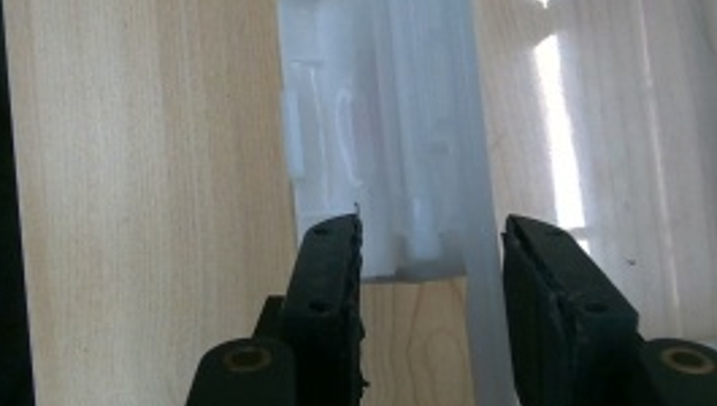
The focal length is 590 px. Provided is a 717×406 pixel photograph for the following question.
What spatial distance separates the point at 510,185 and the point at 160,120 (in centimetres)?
11.3

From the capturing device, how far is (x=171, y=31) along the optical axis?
195mm

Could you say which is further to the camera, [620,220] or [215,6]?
[215,6]

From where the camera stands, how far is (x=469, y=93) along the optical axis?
3.34 inches

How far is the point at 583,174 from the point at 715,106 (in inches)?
1.72

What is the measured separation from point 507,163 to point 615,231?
38 millimetres

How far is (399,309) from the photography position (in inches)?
7.00

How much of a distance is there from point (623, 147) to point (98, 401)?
18.1 cm

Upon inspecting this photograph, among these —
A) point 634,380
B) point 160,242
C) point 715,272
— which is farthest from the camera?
point 160,242

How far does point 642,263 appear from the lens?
0.169 m

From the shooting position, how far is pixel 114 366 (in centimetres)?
18.7

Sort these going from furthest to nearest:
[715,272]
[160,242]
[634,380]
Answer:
[160,242] → [715,272] → [634,380]

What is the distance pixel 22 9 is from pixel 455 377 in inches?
7.31

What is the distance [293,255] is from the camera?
18.3 cm

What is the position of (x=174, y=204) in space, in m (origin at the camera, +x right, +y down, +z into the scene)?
(-0.058, 0.001, 0.190)

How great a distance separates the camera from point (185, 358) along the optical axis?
185mm

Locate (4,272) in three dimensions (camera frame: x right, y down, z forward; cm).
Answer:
(-14.9, 2.9, 25.1)

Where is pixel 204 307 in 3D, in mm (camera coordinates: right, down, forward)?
(-48, 33, 186)

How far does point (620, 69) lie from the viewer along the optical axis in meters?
0.175

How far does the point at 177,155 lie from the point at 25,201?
0.053 metres

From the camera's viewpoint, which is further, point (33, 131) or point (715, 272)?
point (33, 131)

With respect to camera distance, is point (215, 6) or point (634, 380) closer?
point (634, 380)

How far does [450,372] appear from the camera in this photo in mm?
174
